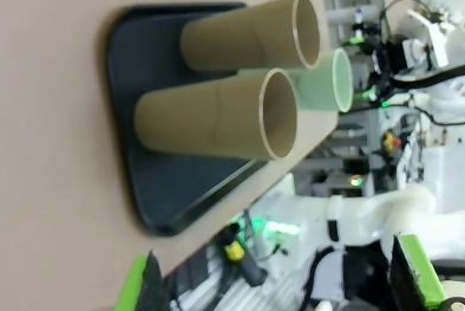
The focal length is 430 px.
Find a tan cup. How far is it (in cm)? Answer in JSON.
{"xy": [237, 116], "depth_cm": 37.2}
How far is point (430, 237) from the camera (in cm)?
79.7
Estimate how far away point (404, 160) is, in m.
2.422
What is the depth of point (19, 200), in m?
0.320
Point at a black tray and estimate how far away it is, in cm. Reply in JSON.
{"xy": [174, 187], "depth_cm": 50.1}
